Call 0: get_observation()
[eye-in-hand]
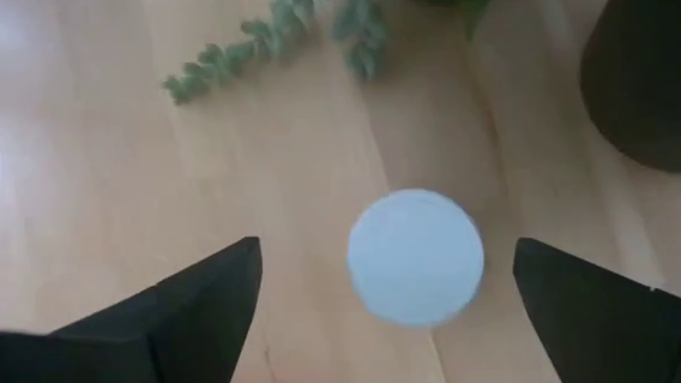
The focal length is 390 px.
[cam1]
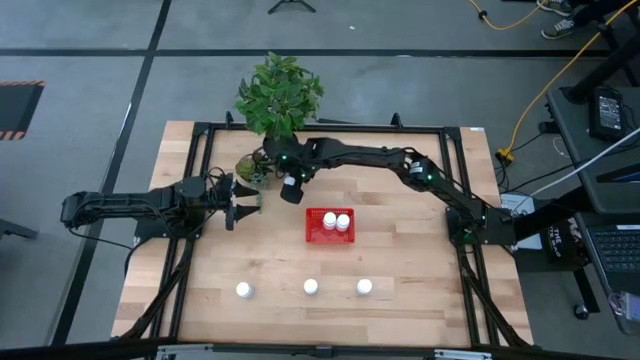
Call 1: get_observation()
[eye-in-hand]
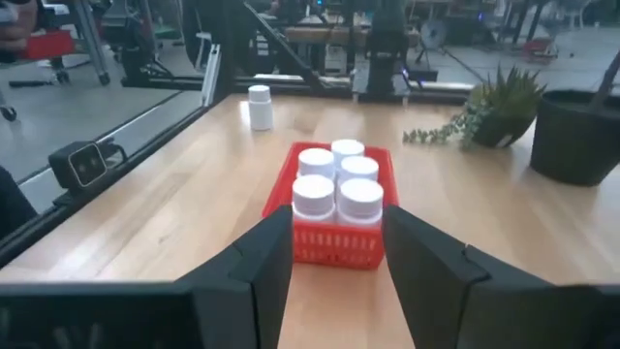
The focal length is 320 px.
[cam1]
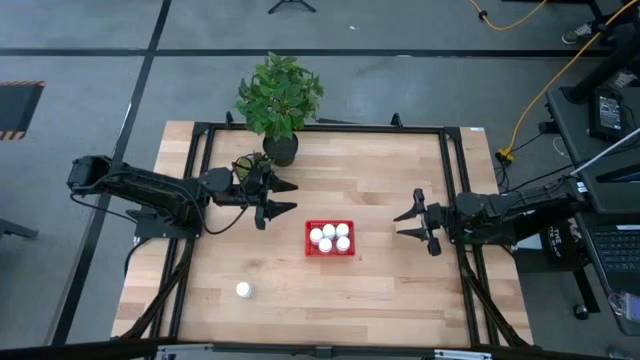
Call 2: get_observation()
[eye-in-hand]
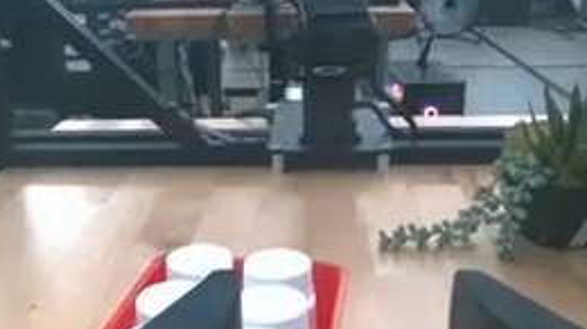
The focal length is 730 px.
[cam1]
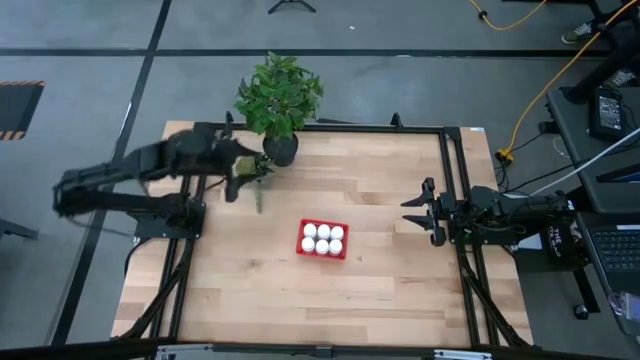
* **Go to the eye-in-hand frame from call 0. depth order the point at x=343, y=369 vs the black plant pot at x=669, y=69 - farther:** The point at x=343, y=369
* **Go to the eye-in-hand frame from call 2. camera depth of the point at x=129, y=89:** 771 mm
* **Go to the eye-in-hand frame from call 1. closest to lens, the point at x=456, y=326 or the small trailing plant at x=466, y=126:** The point at x=456, y=326
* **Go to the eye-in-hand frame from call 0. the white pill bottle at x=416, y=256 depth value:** 88 mm
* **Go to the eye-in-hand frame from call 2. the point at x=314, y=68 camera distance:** 730 mm
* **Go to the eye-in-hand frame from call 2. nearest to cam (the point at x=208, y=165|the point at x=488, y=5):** The point at x=208, y=165
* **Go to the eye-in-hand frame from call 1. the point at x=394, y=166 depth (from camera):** 446 mm
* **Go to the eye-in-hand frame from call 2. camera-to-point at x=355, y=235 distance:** 589 mm
